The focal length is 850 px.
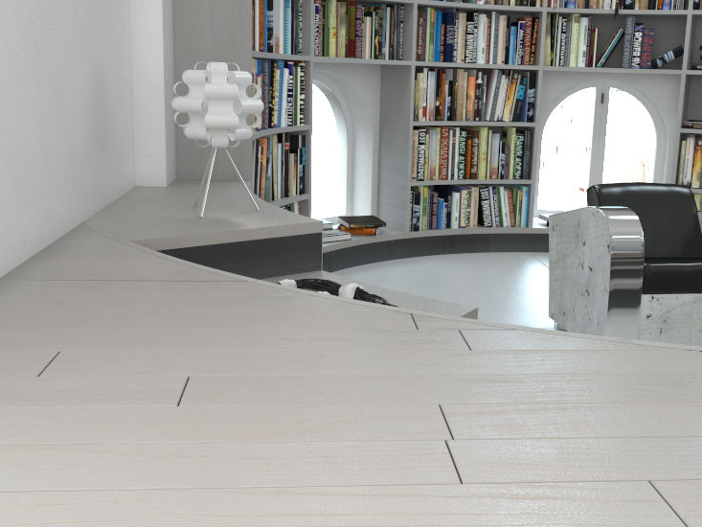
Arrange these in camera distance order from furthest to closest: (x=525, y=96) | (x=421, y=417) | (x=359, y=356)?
1. (x=525, y=96)
2. (x=359, y=356)
3. (x=421, y=417)

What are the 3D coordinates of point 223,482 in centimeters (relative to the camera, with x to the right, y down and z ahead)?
(-16, 27, 106)

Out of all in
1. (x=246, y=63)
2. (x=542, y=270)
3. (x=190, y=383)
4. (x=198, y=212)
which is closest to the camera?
(x=190, y=383)

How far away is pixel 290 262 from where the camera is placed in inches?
113

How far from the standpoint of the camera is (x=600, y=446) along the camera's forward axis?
1181 mm

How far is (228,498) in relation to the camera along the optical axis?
3.36 ft

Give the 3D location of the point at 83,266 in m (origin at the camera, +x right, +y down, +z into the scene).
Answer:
(-0.68, 0.01, 2.18)

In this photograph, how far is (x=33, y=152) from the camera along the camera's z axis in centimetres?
229

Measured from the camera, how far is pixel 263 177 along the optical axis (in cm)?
443

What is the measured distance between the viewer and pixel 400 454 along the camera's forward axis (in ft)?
3.76

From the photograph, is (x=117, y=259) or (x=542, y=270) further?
(x=542, y=270)

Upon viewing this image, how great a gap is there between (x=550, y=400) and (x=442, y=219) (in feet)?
14.5

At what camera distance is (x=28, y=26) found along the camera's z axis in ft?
7.32

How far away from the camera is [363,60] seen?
16.8 ft

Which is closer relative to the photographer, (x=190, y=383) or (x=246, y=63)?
(x=190, y=383)

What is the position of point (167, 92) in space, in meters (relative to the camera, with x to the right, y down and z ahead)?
(-0.79, -0.73, 3.66)

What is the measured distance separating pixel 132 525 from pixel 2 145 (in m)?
1.37

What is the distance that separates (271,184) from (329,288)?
204 centimetres

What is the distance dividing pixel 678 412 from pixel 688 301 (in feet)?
8.07

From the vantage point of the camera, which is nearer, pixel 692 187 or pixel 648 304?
pixel 648 304

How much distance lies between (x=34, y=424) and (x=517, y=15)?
5280 millimetres

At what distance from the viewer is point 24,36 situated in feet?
7.23

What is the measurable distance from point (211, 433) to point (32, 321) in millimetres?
682
